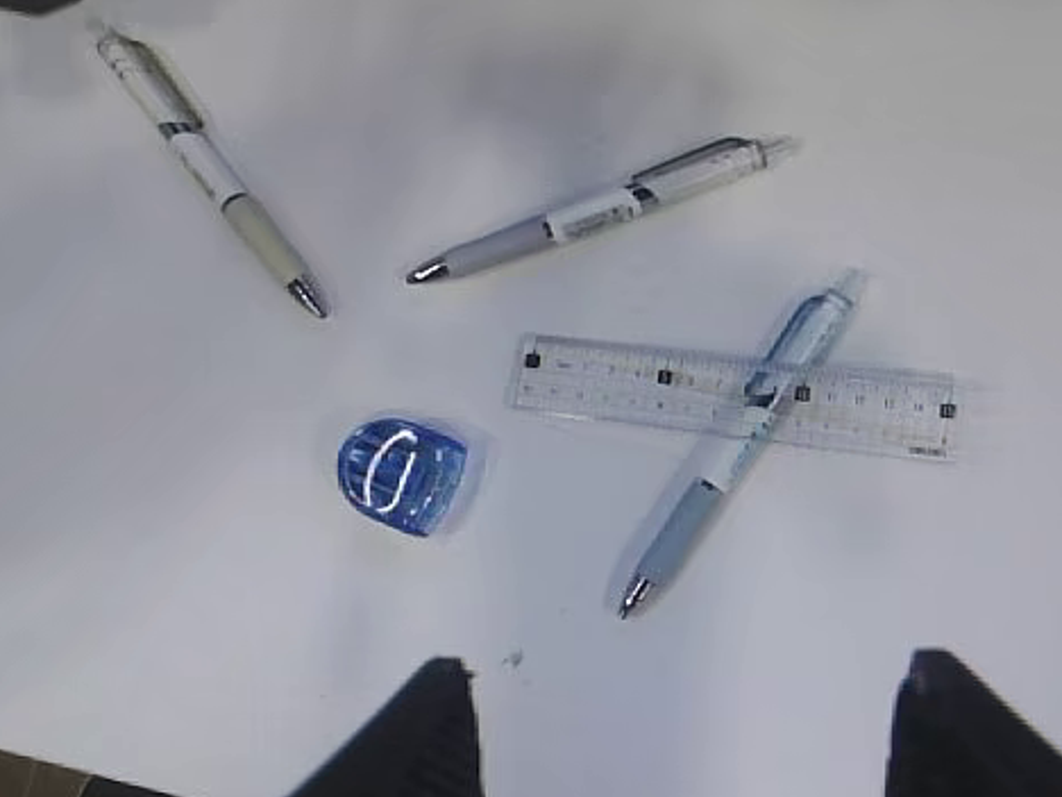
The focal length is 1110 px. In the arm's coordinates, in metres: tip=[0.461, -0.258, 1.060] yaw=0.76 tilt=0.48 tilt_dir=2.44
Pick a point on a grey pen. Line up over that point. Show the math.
Grey pen: at (720, 164)
Where the gripper would land: (708, 566)
Offset right in the image ≈ 0.006 m
Offset up in the image ≈ 0.145 m
Image right, in the arm's axes = (cos(yaw), sin(yaw)) = (cos(0.76), sin(0.76)) = (0.725, 0.689)
Image up, in the arm's axes = (-sin(yaw), cos(yaw)) = (-0.689, 0.725)
Move = offset right × image right + offset up × image up = 0.006 × (0.725, 0.689) + 0.145 × (-0.689, 0.725) = (-0.096, 0.109) m
Goal = tip + move = (0.461, -0.258) + (-0.096, 0.109) = (0.365, -0.149) m
Distance to move = √((-0.096)² + 0.109²) = 0.145 m
Lined up before moving (within 0.02 m)? 0.145 ≥ 0.02, so no
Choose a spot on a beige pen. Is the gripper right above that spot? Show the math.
Beige pen: at (130, 57)
Where the gripper would land: (708, 566)
Offset right in the image ≈ -0.215 m
Offset up in the image ≈ 0.192 m
Image right, in the arm's axes = (cos(yaw), sin(yaw)) = (cos(0.76), sin(0.76)) = (0.725, 0.689)
Image up, in the arm's axes = (-sin(yaw), cos(yaw)) = (-0.689, 0.725)
Move = offset right × image right + offset up × image up = -0.215 × (0.725, 0.689) + 0.192 × (-0.689, 0.725) = (-0.288, -0.009) m
Goal = tip + move = (0.461, -0.258) + (-0.288, -0.009) = (0.173, -0.267) m
Distance to move = √((-0.288)² + (-0.009)²) = 0.288 m
Lined up (within 0.02 m)? 0.288 ≥ 0.02, so no
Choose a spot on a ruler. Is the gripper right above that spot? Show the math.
Ruler: at (856, 409)
Where the gripper would land: (708, 566)
Offset right in the image ≈ 0.052 m
Offset up in the image ≈ 0.055 m
Image right, in the arm's axes = (cos(yaw), sin(yaw)) = (cos(0.76), sin(0.76)) = (0.725, 0.689)
Image up, in the arm's axes = (-sin(yaw), cos(yaw)) = (-0.689, 0.725)
Move = offset right × image right + offset up × image up = 0.052 × (0.725, 0.689) + 0.055 × (-0.689, 0.725) = (0.000, 0.076) m
Goal = tip + move = (0.461, -0.258) + (0.000, 0.076) = (0.461, -0.182) m
Distance to move = √(0.000² + 0.076²) = 0.076 m
Lined up (within 0.02 m)? 0.076 ≥ 0.02, so no
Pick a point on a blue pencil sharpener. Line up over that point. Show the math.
Blue pencil sharpener: at (402, 471)
Where the gripper would land: (708, 566)
Offset right in the image ≈ -0.106 m
Offset up in the image ≈ 0.034 m
Image right, in the arm's axes = (cos(yaw), sin(yaw)) = (cos(0.76), sin(0.76)) = (0.725, 0.689)
Image up, in the arm's axes = (-sin(yaw), cos(yaw)) = (-0.689, 0.725)
Move = offset right × image right + offset up × image up = -0.106 × (0.725, 0.689) + 0.034 × (-0.689, 0.725) = (-0.100, -0.048) m
Goal = tip + move = (0.461, -0.258) + (-0.100, -0.048) = (0.361, -0.306) m
Distance to move = √((-0.100)² + (-0.048)²) = 0.111 m
Lined up before moving (within 0.02 m)? 0.111 ≥ 0.02, so no
